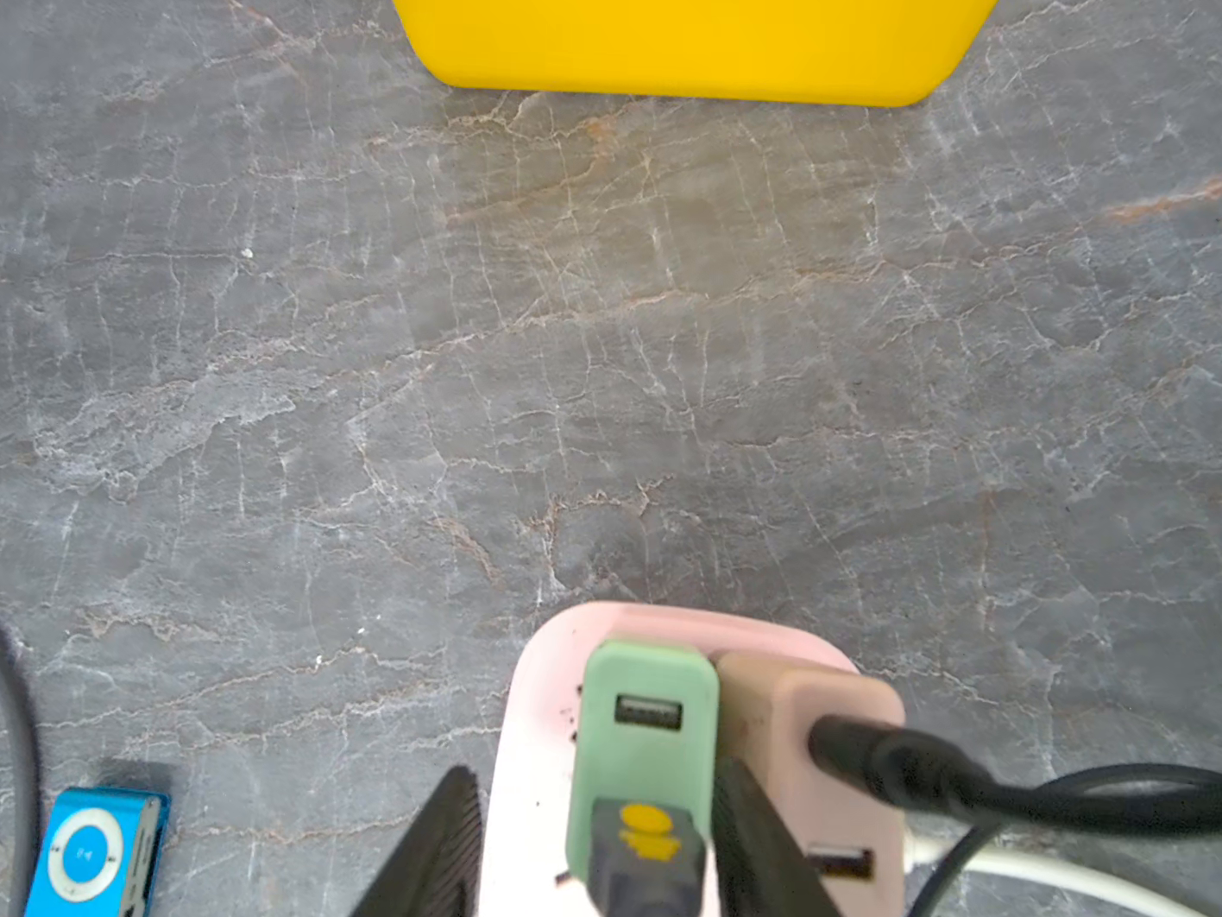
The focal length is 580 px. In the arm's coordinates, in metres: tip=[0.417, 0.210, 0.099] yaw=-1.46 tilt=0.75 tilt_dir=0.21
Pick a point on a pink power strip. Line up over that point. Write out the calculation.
Pink power strip: at (524, 867)
Where the gripper would land: (588, 805)
Offset right in the picture ≈ -0.020 m
Offset up in the picture ≈ -0.024 m
Picture right, in the arm's axes = (cos(yaw), sin(yaw)) = (cos(-1.46), sin(-1.46)) = (0.111, -0.994)
Picture up, in the arm's axes = (-sin(yaw), cos(yaw)) = (0.994, 0.111)
Move = offset right × picture right + offset up × picture up = -0.020 × (0.111, -0.994) + (-0.024) × (0.994, 0.111) = (-0.026, 0.017) m
Target = tip + move = (0.417, 0.210) + (-0.026, 0.017) = (0.391, 0.227) m
Distance to move = √((-0.026)² + 0.017²) = 0.031 m
Already lined up (within 0.02 m)? 0.031 ≥ 0.02, so no
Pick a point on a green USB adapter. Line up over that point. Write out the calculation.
Green USB adapter: at (642, 741)
Where the gripper would land: (588, 805)
Offset right in the picture ≈ 0.009 m
Offset up in the picture ≈ 0.010 m
Picture right, in the arm's axes = (cos(yaw), sin(yaw)) = (cos(-1.46), sin(-1.46)) = (0.111, -0.994)
Picture up, in the arm's axes = (-sin(yaw), cos(yaw)) = (0.994, 0.111)
Move = offset right × picture right + offset up × picture up = 0.009 × (0.111, -0.994) + 0.010 × (0.994, 0.111) = (0.011, -0.008) m
Target = tip + move = (0.417, 0.210) + (0.011, -0.008) = (0.428, 0.202) m
Distance to move = √(0.011² + (-0.008)²) = 0.014 m
Already lined up (within 0.02 m)? 0.014 < 0.02, so yes
